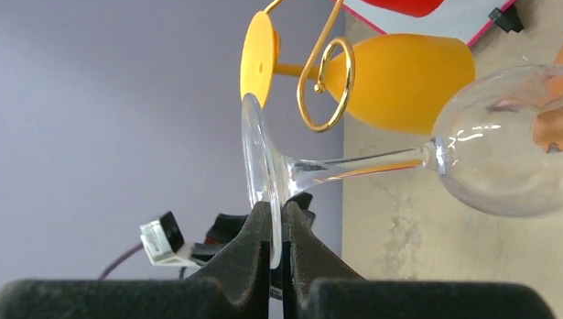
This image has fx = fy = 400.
(1) How far does the point at (453, 122) lie from the point of view of this shot? Answer in centimeters. Round it.
Solution: approximately 16cm
(2) Depth of the point at (532, 152) from the viewer? Answer in centimeters. Round it.
Solution: approximately 15cm
(3) Need depth of the point at (542, 166) from the camera. Answer in centimeters. Round it.
Solution: approximately 15cm
(4) Please identify which of the point at (234, 88) and the point at (387, 188) is nearest the camera.
Solution: the point at (387, 188)
(5) What depth does the camera see the point at (232, 149) at? Answer in centimeters. Round it.
Solution: approximately 81cm
